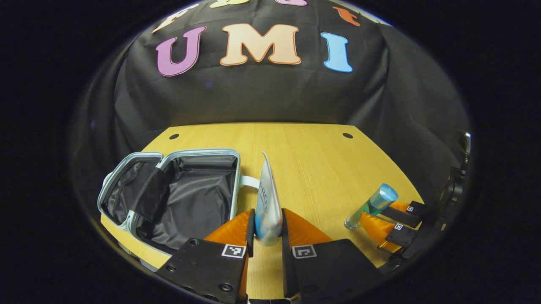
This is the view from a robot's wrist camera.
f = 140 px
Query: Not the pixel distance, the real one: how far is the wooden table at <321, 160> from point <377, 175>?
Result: Somewhere around 21.3 cm.
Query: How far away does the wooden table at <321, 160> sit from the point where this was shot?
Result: I'd say 41.3 cm.
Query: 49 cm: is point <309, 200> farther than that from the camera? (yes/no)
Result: No.
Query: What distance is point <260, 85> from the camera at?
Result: Depth: 51.7 cm.
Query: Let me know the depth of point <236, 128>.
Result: The camera is 59.7 cm from point <236, 128>.
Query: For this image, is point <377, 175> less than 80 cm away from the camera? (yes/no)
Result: Yes.
